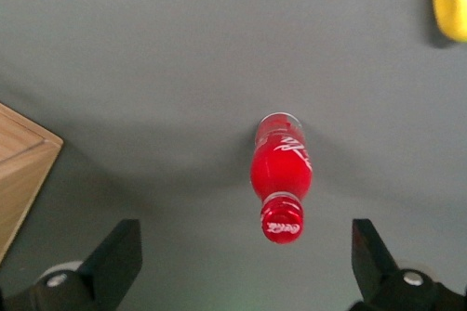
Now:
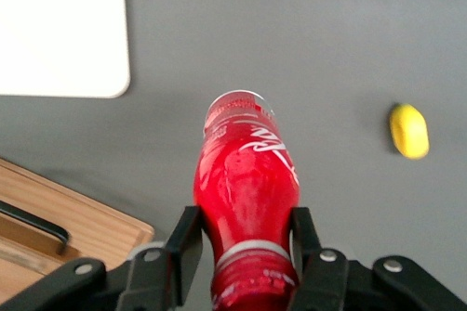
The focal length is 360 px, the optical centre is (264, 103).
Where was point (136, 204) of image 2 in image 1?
[38, 101]
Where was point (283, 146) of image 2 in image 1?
moved
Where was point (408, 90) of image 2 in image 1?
out of view
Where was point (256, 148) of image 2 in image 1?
moved
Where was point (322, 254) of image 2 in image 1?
on the gripper
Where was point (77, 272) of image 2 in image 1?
on the gripper
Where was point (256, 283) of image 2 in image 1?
moved
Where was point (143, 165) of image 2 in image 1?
[50, 37]
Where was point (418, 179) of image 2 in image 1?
out of view
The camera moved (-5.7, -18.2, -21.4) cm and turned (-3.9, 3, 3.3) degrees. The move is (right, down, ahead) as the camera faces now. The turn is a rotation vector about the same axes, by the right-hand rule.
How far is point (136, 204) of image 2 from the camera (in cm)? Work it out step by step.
Same point in image 1: (38, 101)
Lens distortion: small
With the camera's turn undone = (38, 101) rotated by (3.9, -3, -3.3) degrees = (10, 90)
Disparity in x = 10 - 136 = -126 px
Pixels from centre = 10 - 264 = -254 px
Depth = (focal length × move right - pixels from centre × move ahead) / disparity = (360 × (-5.7) - (-254) × (-21.4)) / (-126) = (-2052 - 5435.6) / (-126) = -7487.6 / (-126) = 59.4 cm
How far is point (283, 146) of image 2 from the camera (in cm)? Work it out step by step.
Same point in image 1: it moved, so can't triangulate
Depth ≈ 18.8 cm
